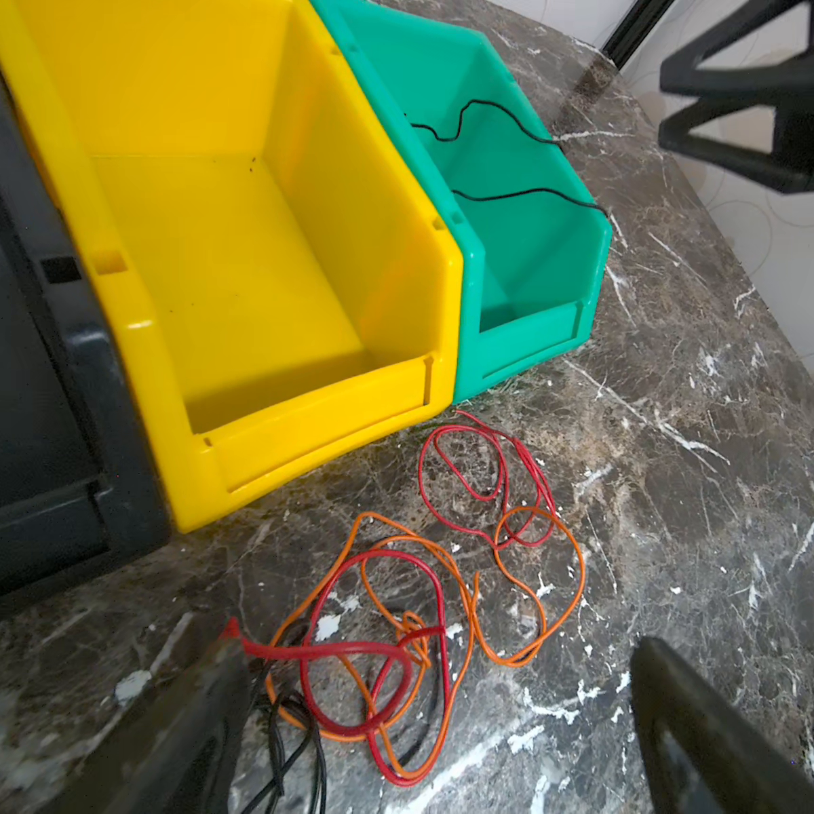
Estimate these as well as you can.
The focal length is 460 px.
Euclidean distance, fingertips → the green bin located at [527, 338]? 17.9 cm
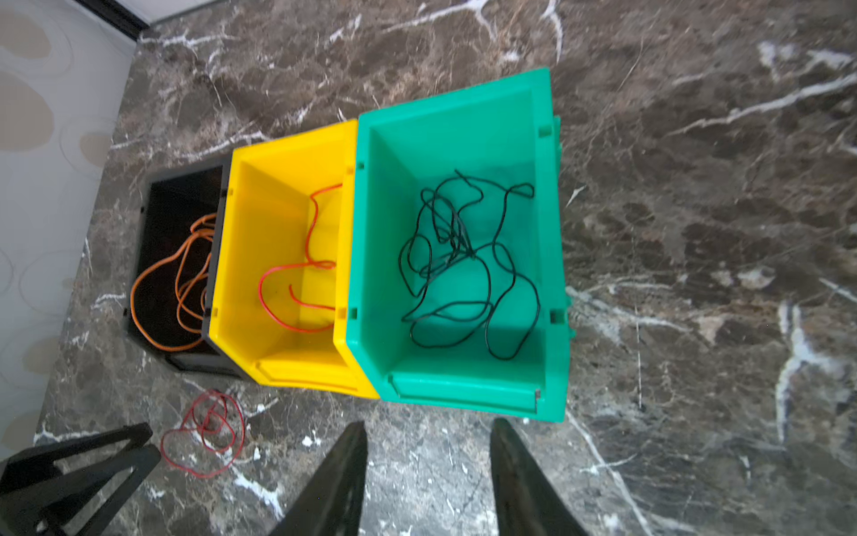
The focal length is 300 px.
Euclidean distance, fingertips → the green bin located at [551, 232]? 10.4 cm
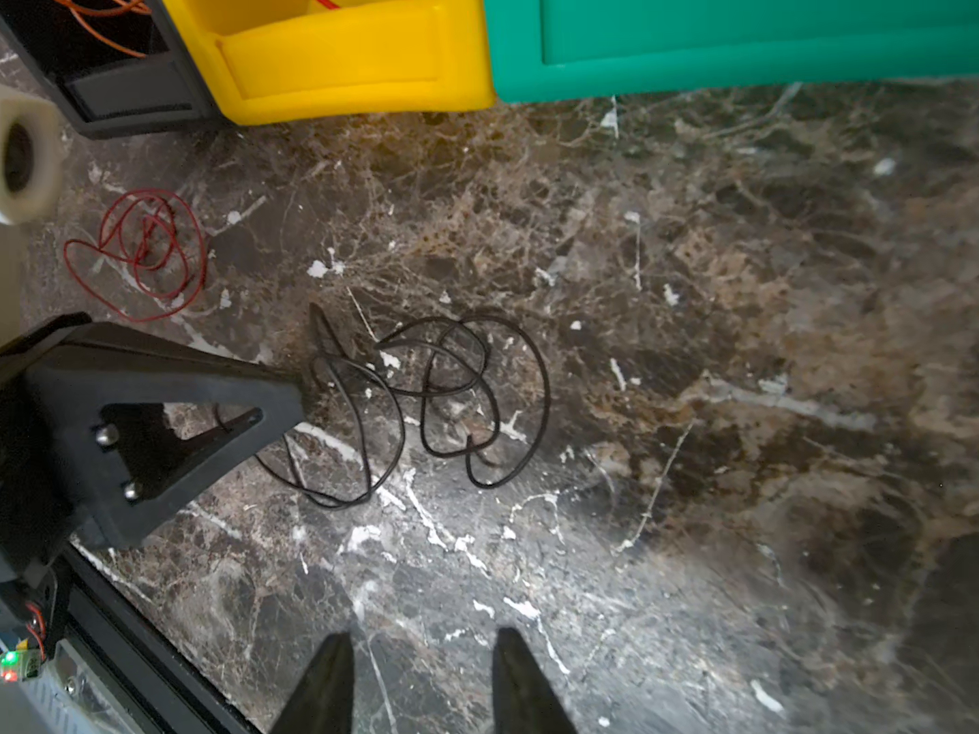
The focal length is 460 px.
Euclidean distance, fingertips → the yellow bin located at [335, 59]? 17.1 cm
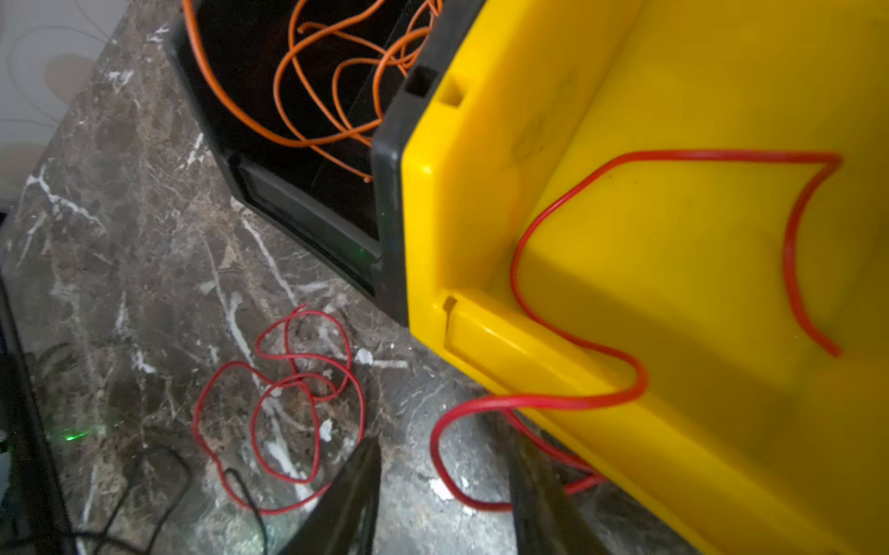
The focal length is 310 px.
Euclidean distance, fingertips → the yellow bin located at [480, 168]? 7.8 cm
